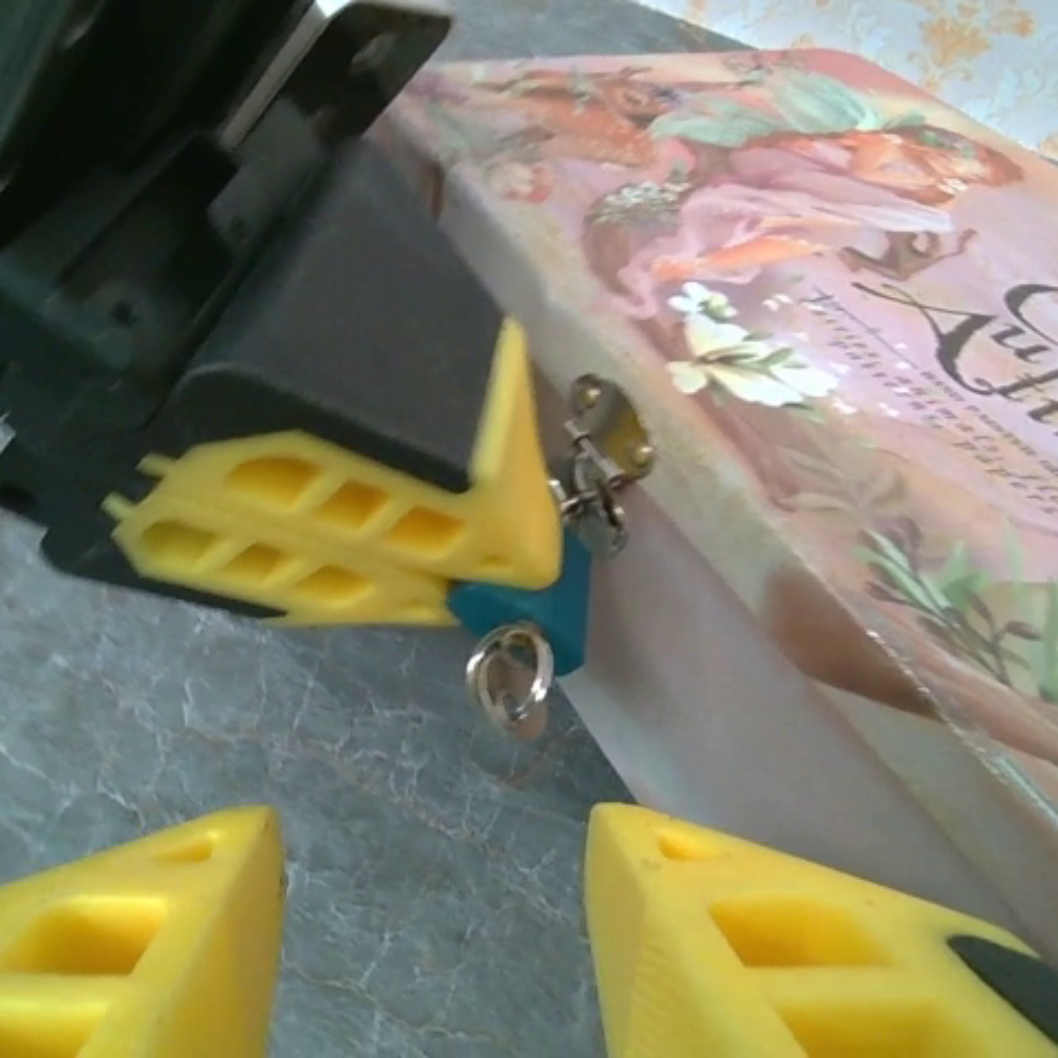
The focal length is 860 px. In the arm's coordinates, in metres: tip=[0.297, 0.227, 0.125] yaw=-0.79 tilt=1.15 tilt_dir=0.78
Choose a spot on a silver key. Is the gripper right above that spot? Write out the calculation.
Silver key: at (510, 673)
Going straight down, the gripper lands at: (429, 1030)
Error right in the image ≈ 0.011 m
Error up in the image ≈ 0.037 m
Image right, in the arm's axes = (cos(yaw), sin(yaw)) = (cos(-0.79), sin(-0.79)) = (0.704, -0.710)
Image up, in the arm's axes = (-sin(yaw), cos(yaw)) = (0.710, 0.704)
Move = error right * image right + error up * image up = 0.011 * (0.704, -0.710) + 0.037 * (0.710, 0.704) = (0.034, 0.018) m
New position = tip + move = (0.297, 0.227) + (0.034, 0.018) = (0.331, 0.245) m
Length of the move = sqrt(0.034^2 + 0.018^2) = 0.038 m
Lined up (within 0.02 m)? 0.038 >= 0.02, so no
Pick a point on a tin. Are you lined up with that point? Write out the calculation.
Tin: at (865, 331)
Going straight down, the gripper lands at: (429, 1030)
Error right in the image ≈ 0.085 m
Error up in the image ≈ 0.106 m
Image right, in the arm's axes = (cos(yaw), sin(yaw)) = (cos(-0.79), sin(-0.79)) = (0.704, -0.710)
Image up, in the arm's axes = (-sin(yaw), cos(yaw)) = (0.710, 0.704)
Move = error right * image right + error up * image up = 0.085 * (0.704, -0.710) + 0.106 * (0.710, 0.704) = (0.135, 0.014) m
New position = tip + move = (0.297, 0.227) + (0.135, 0.014) = (0.432, 0.241) m
Length of the move = sqrt(0.135^2 + 0.014^2) = 0.136 m
Lined up (within 0.02 m)? 0.136 >= 0.02, so no
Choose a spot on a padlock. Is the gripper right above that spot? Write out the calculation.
Padlock: at (527, 602)
Going straight down, the gripper lands at: (429, 1030)
Error right in the image ≈ 0.014 m
Error up in the image ≈ 0.044 m
Image right, in the arm's axes = (cos(yaw), sin(yaw)) = (cos(-0.79), sin(-0.79)) = (0.704, -0.710)
Image up, in the arm's axes = (-sin(yaw), cos(yaw)) = (0.710, 0.704)
Move = error right * image right + error up * image up = 0.014 * (0.704, -0.710) + 0.044 * (0.710, 0.704) = (0.041, 0.021) m
New position = tip + move = (0.297, 0.227) + (0.041, 0.021) = (0.338, 0.248) m
Length of the move = sqrt(0.041^2 + 0.021^2) = 0.046 m
Lined up (within 0.02 m)? 0.046 >= 0.02, so no
